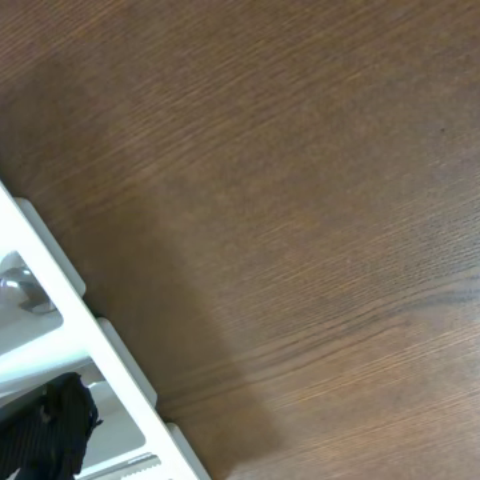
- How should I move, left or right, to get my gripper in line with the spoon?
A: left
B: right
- A: left
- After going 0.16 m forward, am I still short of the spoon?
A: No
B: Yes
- B: Yes
